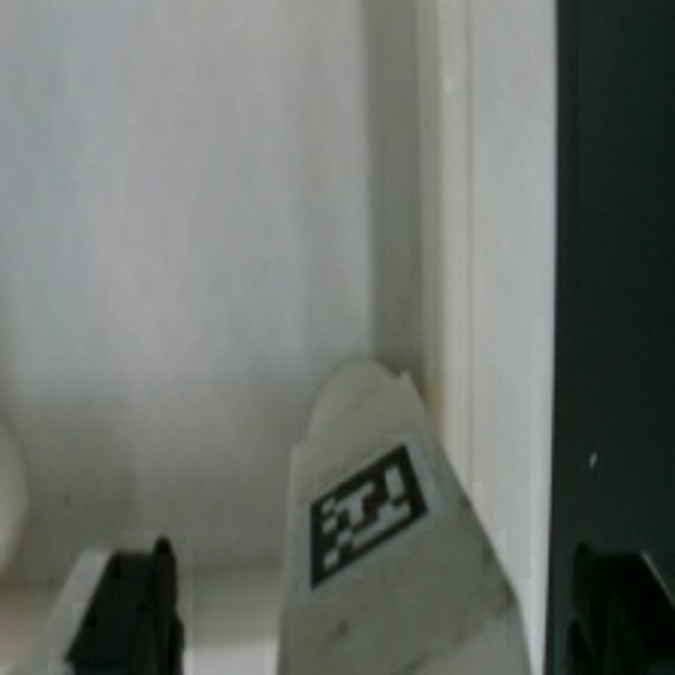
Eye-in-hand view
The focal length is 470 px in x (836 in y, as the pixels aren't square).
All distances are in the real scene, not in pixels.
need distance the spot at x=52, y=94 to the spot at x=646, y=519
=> Approximately 7.6 inches.
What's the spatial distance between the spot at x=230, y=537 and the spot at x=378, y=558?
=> Approximately 3.2 inches.
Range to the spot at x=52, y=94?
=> Approximately 5.1 inches.
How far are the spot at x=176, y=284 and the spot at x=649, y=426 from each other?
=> Approximately 5.8 inches.
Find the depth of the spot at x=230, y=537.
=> Approximately 5.7 inches.
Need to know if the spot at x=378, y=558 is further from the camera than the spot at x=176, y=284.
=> No.
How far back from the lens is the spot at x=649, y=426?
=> Approximately 6.0 inches.
